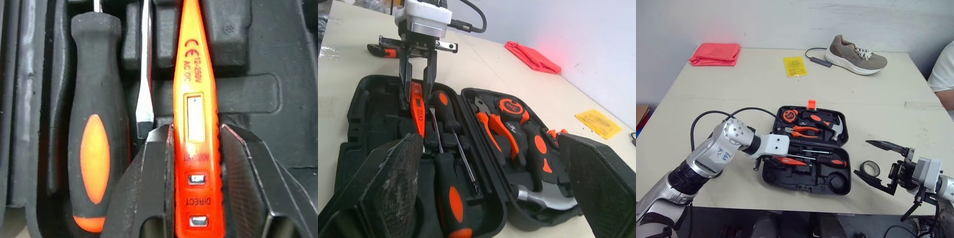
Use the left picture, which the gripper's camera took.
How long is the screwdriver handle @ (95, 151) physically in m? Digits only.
0.085

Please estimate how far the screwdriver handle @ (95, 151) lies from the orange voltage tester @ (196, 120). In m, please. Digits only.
0.039

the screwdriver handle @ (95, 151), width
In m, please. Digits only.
0.021

